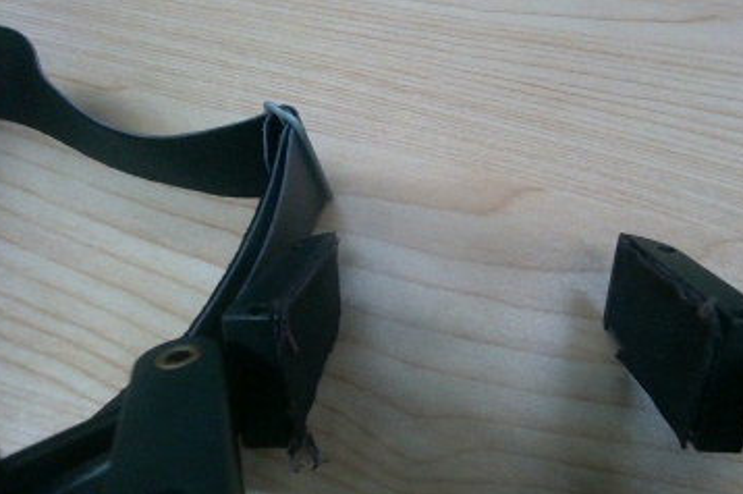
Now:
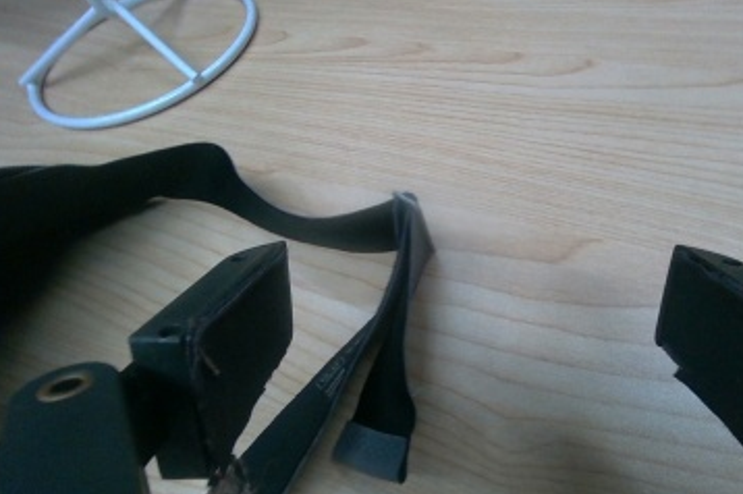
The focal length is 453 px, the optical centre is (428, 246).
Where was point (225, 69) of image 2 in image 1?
out of view
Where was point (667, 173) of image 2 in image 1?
[620, 114]
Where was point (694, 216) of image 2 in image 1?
[651, 166]
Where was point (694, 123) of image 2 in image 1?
[651, 61]
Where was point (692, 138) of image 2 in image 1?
[648, 77]
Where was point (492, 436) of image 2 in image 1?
[394, 441]
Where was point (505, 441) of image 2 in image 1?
[410, 446]
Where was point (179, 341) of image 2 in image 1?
on the gripper
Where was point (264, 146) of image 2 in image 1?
[114, 56]
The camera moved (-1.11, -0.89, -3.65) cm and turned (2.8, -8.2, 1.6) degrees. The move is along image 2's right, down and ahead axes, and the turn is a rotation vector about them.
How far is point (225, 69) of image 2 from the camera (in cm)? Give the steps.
Same point in image 1: out of view, so can't triangulate
Estimated depth ≈ 24.8 cm
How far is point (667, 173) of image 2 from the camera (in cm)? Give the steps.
Same point in image 1: (620, 114)
Lens distortion: small
Corrected for the turn = (620, 114) rotated by (-2.8, 8.2, -1.6) degrees = (695, 122)
Parallax in y = 122 - 173 = -51 px
Pixels from centre = 122 - 246 = -124 px
Depth = (focal length × move down - pixels from centre × move ahead) / parallax = (453 × (-0.89) - (-124) × (-3.65)) / (-51) = (-403.17 - 452.6) / (-51) = -855.77 / (-51) = 16.8 cm
